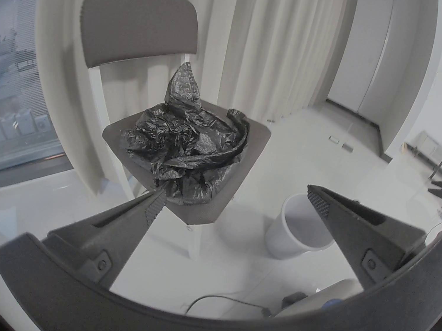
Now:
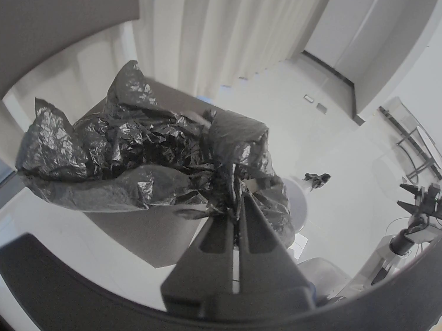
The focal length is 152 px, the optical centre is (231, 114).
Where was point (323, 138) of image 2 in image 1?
[350, 175]
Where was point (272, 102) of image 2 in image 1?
[297, 142]
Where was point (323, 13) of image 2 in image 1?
[341, 61]
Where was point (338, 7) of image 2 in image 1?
[354, 54]
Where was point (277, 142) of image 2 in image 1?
[304, 176]
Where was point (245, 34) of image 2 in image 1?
[271, 79]
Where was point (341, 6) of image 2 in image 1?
[357, 52]
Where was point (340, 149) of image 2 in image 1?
[369, 185]
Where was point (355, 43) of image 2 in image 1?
[375, 85]
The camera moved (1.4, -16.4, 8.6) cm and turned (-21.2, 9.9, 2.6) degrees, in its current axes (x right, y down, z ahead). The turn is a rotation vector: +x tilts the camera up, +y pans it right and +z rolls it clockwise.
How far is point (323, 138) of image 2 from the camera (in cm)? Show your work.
Same point in image 1: (350, 175)
Lens distortion: too large to triangulate
Depth ≈ 113.3 cm
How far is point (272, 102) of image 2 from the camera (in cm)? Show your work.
Same point in image 1: (297, 142)
Lens distortion: too large to triangulate
Depth ≈ 127.1 cm
